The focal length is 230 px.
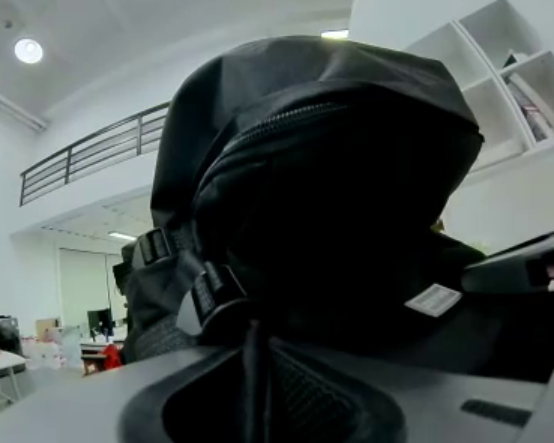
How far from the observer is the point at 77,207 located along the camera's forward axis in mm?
2639

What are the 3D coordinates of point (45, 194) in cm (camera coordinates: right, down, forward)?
(-380.2, -50.1, 269.7)

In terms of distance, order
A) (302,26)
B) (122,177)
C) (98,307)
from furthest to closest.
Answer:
(98,307), (302,26), (122,177)

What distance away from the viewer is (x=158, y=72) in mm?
3470

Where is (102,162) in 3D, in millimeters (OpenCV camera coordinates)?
(-2738, -968, 2982)

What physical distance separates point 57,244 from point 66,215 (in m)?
1.935

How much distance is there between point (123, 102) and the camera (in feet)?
10.877

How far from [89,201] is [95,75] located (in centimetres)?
282.9

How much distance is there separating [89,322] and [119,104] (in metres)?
4.537

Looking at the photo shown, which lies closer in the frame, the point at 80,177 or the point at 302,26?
the point at 80,177

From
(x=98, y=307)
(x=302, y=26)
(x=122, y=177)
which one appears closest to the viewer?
(x=122, y=177)

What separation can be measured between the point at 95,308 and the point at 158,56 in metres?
5.675

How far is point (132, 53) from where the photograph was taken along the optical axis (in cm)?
321.7

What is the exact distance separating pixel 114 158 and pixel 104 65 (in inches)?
86.34

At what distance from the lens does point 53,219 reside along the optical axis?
274.9 centimetres

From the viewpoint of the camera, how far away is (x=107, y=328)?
12.879 feet

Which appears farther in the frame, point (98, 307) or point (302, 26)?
point (98, 307)

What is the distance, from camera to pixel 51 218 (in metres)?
2.676

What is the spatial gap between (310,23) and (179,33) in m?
2.381

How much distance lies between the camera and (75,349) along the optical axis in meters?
2.845

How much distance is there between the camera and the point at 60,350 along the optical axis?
2581 mm

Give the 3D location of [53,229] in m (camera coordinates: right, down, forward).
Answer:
(-4.847, 0.113, 3.643)

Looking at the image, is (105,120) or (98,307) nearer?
(105,120)
